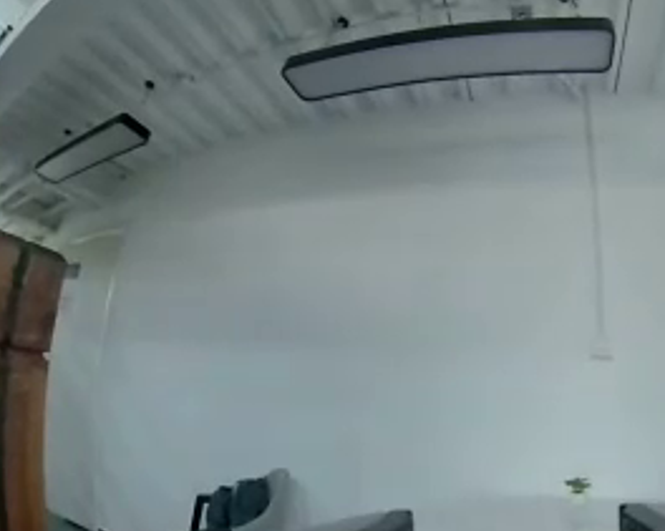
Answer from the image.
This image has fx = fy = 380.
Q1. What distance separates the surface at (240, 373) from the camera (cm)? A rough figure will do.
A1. Roughly 188 cm.

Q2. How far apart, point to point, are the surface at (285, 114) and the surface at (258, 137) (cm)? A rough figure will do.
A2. Roughly 27 cm.

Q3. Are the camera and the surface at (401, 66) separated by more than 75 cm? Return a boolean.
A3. True

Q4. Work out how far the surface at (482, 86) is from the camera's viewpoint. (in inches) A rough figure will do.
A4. Roughly 65 in.

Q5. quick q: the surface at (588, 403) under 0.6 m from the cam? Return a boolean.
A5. False

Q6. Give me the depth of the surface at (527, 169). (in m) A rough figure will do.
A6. Roughly 1.46 m.

